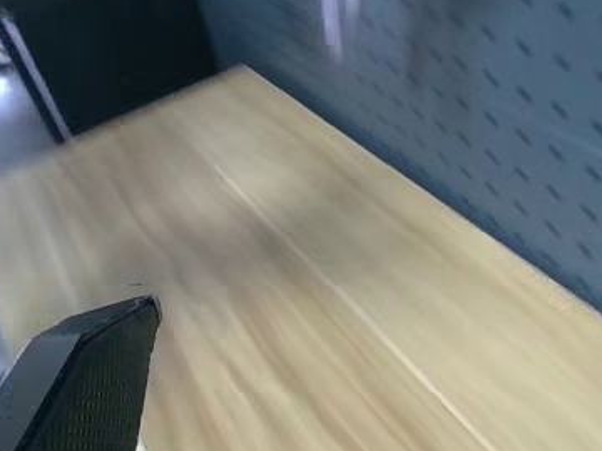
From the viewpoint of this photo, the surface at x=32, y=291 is 456 mm away.
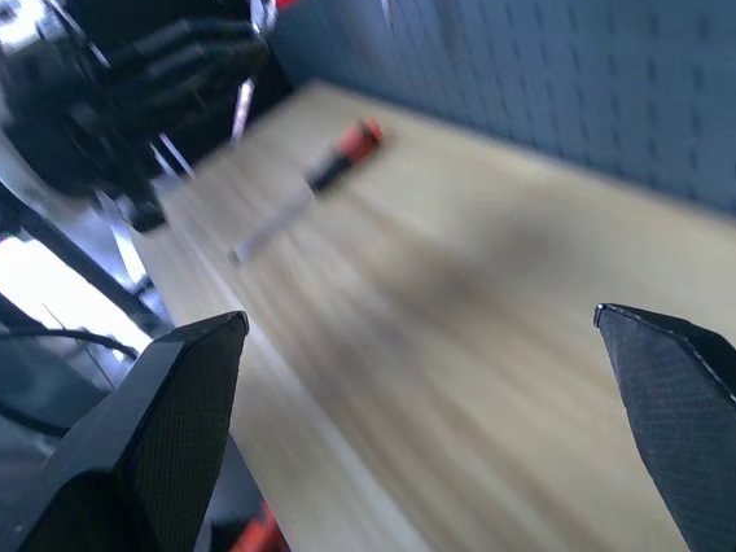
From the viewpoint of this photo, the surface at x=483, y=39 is 358 mm away.
